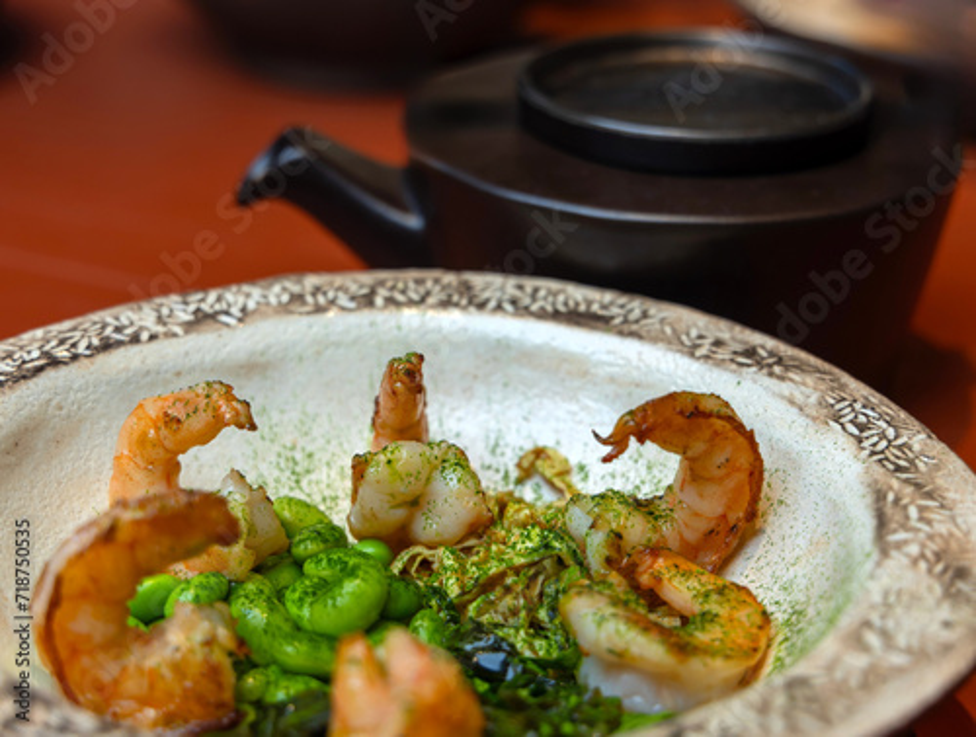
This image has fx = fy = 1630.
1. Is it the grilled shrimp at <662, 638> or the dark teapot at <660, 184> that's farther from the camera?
dark teapot
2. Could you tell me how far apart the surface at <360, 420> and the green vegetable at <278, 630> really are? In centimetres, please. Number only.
8.6
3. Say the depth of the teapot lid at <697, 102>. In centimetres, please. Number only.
44.6
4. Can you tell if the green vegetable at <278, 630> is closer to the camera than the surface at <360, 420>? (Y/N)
Y
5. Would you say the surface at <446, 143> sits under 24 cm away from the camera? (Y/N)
N
